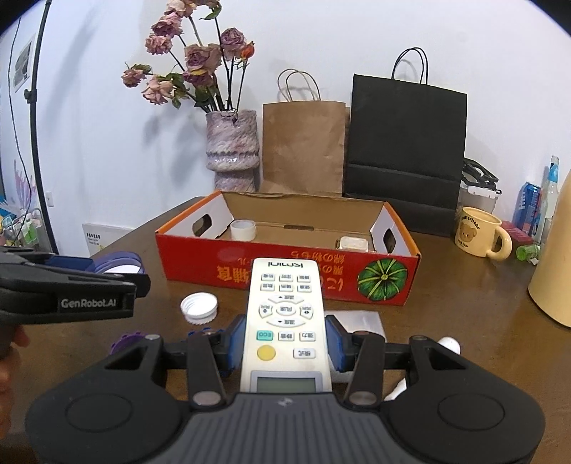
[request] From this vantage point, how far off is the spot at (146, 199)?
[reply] 83.3 centimetres
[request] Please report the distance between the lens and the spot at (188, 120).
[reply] 66.7 centimetres
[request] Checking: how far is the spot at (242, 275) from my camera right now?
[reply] 31.5 centimetres
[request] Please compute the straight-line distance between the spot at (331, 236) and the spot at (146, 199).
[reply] 69.5 centimetres
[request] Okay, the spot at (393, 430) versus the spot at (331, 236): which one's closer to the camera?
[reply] The spot at (393, 430)
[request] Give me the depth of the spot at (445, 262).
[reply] 40.4 centimetres
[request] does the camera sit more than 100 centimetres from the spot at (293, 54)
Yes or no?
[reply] No
